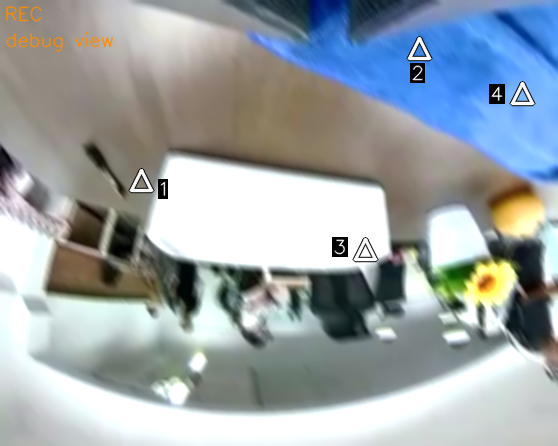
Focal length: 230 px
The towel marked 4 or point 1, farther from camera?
Point 1.

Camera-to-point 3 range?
I'd say 24 cm.

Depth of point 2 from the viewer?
9 cm, roughly.

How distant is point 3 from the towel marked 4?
Around 21 cm.

